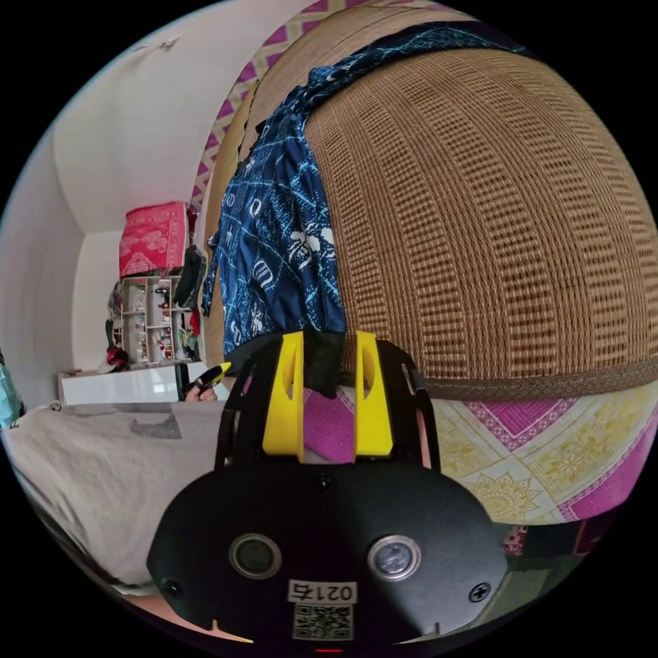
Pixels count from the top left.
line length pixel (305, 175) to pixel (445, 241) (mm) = 192
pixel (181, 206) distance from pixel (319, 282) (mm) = 2800
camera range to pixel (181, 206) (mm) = 1641
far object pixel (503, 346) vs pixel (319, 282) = pixel (319, 282)
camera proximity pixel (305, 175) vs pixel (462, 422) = pixel (462, 422)
